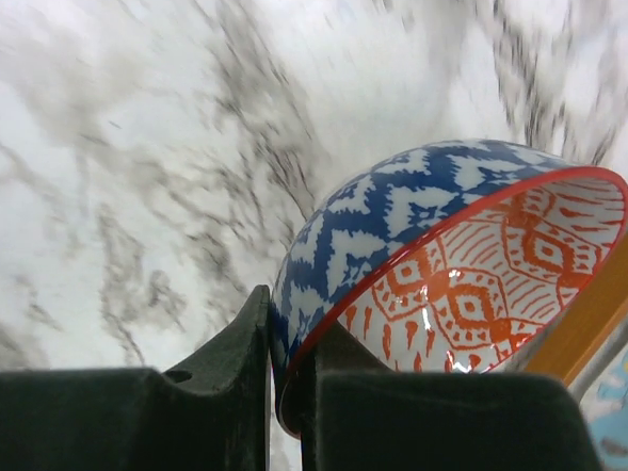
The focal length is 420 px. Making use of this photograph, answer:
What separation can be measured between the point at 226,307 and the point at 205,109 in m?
0.10

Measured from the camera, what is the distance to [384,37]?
18.4 centimetres

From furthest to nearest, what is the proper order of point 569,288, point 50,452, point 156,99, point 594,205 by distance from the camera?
point 156,99 → point 569,288 → point 594,205 → point 50,452

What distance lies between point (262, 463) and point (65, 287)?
15.5 cm

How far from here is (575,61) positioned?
0.19 m

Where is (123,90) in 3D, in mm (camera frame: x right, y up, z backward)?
(-83, 64, -182)

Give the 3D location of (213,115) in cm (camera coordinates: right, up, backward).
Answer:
(-4.5, 5.4, -18.8)

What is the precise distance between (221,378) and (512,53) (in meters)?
0.19

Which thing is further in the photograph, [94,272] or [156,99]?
[94,272]

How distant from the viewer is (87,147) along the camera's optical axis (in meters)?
0.19

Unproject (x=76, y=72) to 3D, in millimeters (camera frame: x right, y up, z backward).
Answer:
(-102, 70, -178)

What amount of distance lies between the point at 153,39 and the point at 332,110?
0.270 ft

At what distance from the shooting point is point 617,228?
0.12 metres

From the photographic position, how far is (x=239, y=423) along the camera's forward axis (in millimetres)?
69

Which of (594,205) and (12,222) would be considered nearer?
(594,205)

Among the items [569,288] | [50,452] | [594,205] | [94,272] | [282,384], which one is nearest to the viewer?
[50,452]

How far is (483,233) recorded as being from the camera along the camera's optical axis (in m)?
0.15

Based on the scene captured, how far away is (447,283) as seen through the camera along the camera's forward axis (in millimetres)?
162

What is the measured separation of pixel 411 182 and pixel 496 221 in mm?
70

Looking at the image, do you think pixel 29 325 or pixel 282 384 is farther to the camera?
pixel 29 325

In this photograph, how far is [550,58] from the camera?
0.19 metres

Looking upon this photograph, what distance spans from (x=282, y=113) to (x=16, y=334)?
17.8 cm

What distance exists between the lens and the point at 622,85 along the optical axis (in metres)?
0.20
